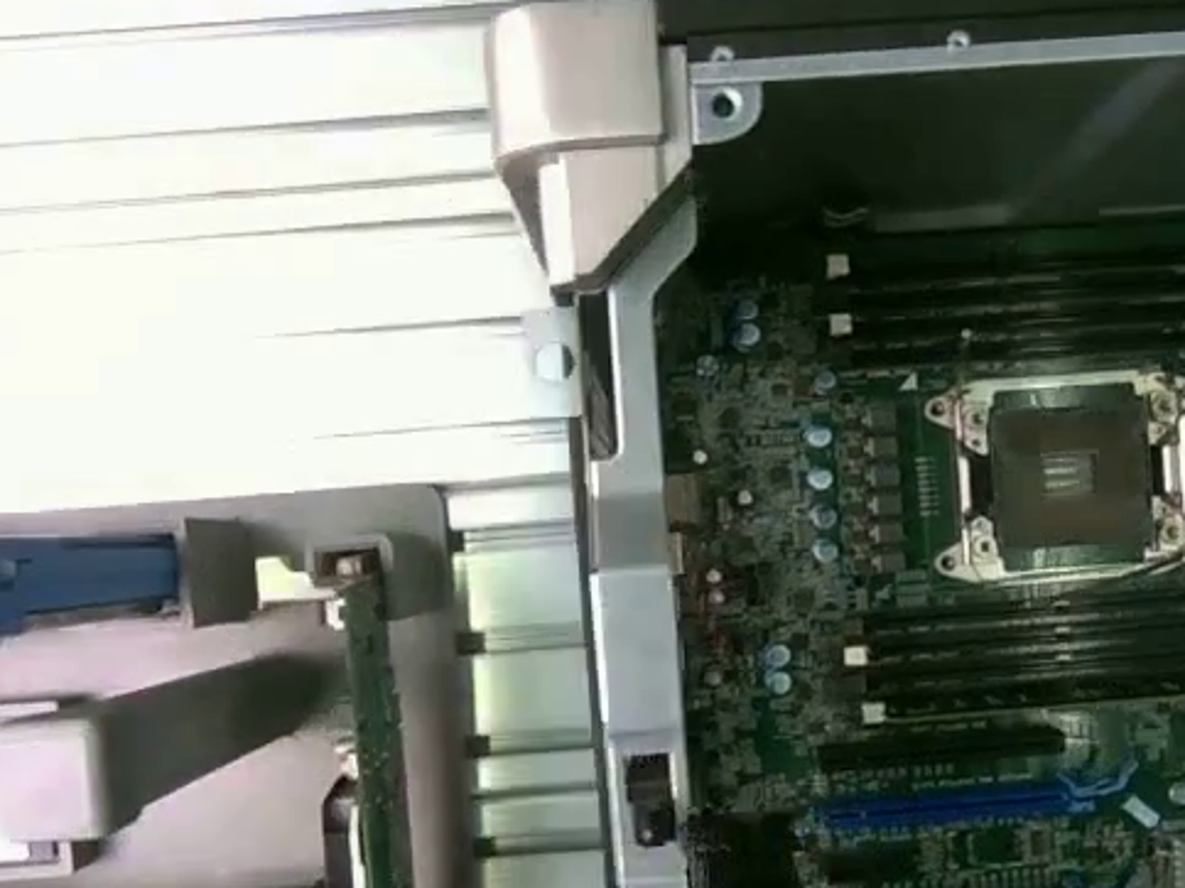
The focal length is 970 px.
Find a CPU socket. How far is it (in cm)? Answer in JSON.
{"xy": [1066, 459], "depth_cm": 35.1}
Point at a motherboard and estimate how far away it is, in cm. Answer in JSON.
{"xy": [1061, 528], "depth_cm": 35.1}
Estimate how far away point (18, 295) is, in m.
0.366
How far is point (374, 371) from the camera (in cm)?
36.6
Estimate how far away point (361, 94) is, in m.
0.362
